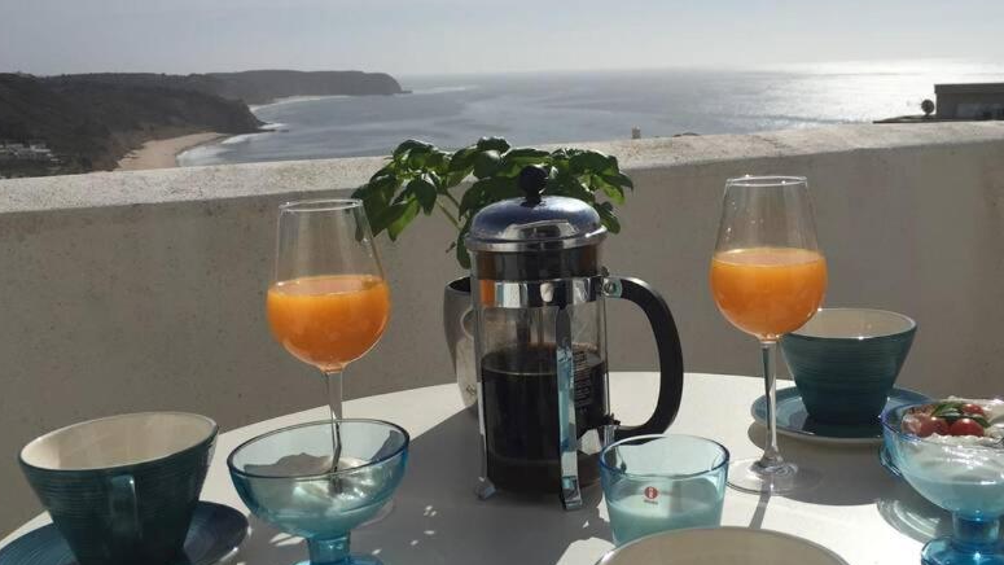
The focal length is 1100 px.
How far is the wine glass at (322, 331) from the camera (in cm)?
118.0
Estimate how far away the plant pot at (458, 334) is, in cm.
138.9
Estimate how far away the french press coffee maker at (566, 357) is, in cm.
116.5
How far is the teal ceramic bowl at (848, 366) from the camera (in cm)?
132.5
